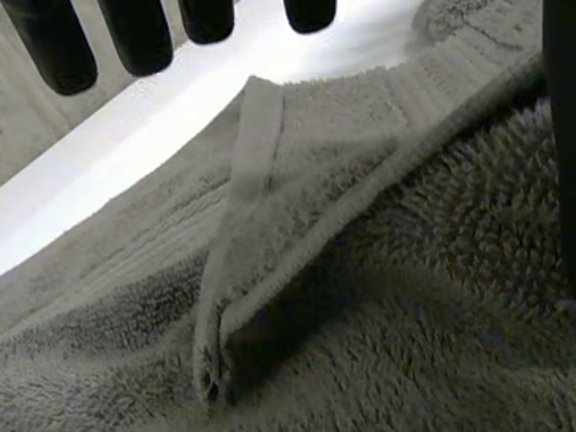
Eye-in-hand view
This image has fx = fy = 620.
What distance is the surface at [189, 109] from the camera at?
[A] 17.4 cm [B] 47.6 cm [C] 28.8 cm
[B] 47.6 cm
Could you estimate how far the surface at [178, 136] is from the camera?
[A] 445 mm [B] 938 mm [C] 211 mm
[A] 445 mm
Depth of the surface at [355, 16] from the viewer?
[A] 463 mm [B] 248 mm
[A] 463 mm
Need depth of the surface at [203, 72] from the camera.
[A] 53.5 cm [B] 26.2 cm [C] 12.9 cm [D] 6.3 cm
[A] 53.5 cm
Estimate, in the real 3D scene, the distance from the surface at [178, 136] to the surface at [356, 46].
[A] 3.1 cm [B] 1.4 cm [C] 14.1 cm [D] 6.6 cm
[C] 14.1 cm
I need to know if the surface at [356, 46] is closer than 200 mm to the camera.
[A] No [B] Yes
[A] No
